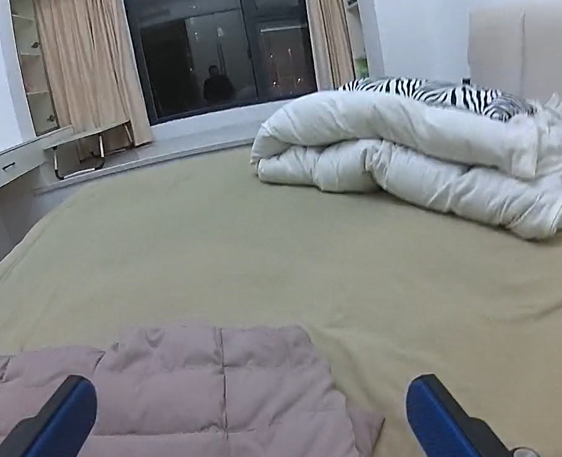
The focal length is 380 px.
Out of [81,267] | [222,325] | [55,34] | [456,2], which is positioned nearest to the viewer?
[222,325]

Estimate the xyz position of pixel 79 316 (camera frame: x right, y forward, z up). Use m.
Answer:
(-0.342, 0.570, -0.146)

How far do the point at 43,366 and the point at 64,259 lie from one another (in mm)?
562

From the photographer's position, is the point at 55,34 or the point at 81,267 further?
the point at 55,34

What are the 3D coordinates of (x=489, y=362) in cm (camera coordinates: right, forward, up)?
(24.6, 37.3, -14.8)

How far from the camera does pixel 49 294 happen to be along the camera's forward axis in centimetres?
66.1

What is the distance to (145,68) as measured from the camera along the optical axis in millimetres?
2935

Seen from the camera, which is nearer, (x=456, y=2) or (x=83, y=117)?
(x=456, y=2)

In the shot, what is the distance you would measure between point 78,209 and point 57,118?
192.8cm

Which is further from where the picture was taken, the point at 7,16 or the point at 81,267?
the point at 7,16

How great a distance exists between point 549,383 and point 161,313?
54.7 centimetres

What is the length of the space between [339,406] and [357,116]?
792 millimetres

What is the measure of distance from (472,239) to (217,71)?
9.790ft

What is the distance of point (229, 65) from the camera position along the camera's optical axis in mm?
3136

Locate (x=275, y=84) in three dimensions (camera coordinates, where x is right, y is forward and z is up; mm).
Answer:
(-35, 3280, 1307)

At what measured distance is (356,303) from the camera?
52.8cm

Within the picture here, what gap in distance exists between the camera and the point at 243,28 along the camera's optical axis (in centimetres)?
303.4

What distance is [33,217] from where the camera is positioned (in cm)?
225.5

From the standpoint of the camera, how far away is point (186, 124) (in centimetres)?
312.2

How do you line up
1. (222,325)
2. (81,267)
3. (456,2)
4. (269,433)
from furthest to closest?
(456,2)
(81,267)
(222,325)
(269,433)

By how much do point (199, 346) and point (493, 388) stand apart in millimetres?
318

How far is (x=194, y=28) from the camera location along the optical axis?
2.940 meters

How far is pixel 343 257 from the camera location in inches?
26.40
